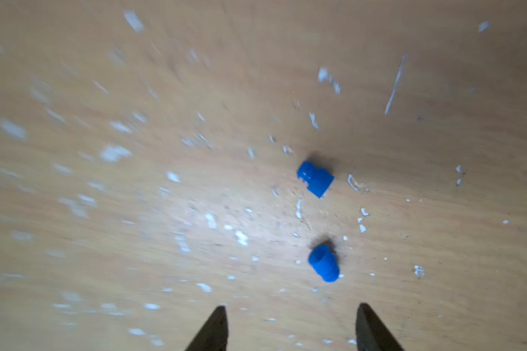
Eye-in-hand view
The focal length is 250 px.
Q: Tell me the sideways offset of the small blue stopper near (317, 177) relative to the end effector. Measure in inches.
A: right: 0.7
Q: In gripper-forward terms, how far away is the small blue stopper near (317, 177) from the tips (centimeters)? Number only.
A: 7.2
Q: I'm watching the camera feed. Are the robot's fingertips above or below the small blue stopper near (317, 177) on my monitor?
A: below
